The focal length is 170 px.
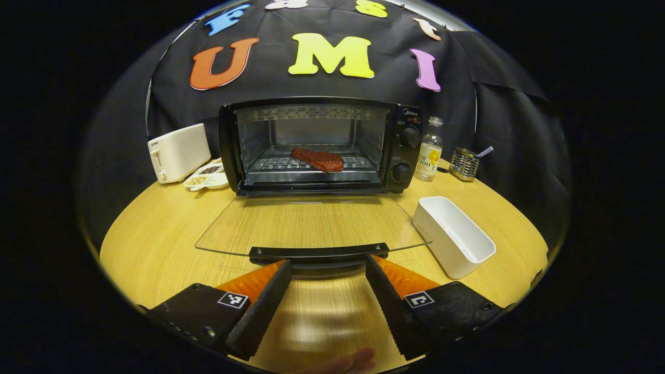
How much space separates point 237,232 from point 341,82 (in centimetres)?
60.0

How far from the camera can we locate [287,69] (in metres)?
0.423

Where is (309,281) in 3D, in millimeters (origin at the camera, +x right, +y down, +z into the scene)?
(-21, 109, 148)

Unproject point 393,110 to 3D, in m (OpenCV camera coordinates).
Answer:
(0.095, -0.136, 0.210)

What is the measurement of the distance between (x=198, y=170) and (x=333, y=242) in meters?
0.420

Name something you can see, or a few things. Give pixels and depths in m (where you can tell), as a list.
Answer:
- white rectangular dish [452,236]
- drink bottle [429,155]: 0.328 m
- metal mesh holder [464,162]
- white toaster [178,151]
- divided snack plate [206,179]: 0.310 m
- black electric oven [319,145]: 0.431 m

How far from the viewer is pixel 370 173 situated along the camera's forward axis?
11.13 inches

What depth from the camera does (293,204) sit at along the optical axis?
0.273m

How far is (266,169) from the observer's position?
0.952 ft

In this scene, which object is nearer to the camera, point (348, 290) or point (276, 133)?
point (348, 290)

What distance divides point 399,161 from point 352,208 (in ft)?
0.388

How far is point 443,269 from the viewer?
15.4cm

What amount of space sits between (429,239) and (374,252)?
0.102m

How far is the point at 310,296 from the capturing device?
0.132 m

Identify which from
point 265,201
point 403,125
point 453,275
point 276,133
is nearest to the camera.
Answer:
point 453,275

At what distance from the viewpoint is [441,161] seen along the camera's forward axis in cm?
51.9

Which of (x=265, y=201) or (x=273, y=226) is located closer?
(x=273, y=226)

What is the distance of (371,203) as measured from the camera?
0.283 m
